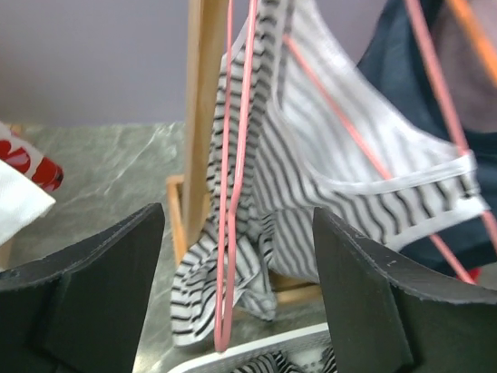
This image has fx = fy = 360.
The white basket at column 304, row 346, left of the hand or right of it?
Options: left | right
right
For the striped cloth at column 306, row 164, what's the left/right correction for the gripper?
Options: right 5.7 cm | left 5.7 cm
right 5.7 cm
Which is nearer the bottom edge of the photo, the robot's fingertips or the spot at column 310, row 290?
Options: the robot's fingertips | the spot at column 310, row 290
the spot at column 310, row 290
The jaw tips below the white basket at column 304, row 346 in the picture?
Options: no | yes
no
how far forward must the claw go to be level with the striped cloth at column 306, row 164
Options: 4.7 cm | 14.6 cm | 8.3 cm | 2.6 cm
14.6 cm
